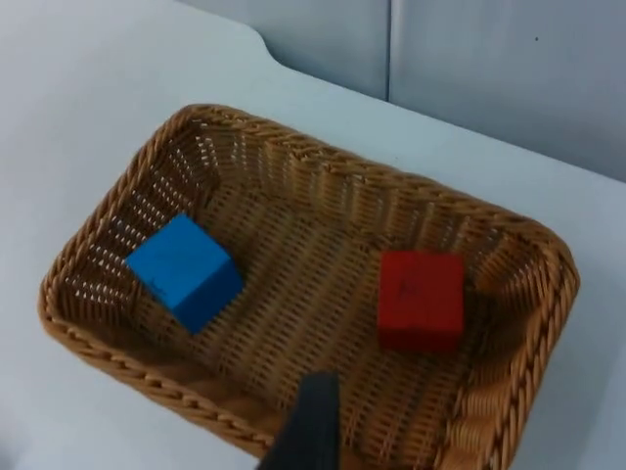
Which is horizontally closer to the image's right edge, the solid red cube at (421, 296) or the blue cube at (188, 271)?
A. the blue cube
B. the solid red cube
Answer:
B
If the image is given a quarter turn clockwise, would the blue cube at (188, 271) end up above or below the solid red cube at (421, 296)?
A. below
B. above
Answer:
B
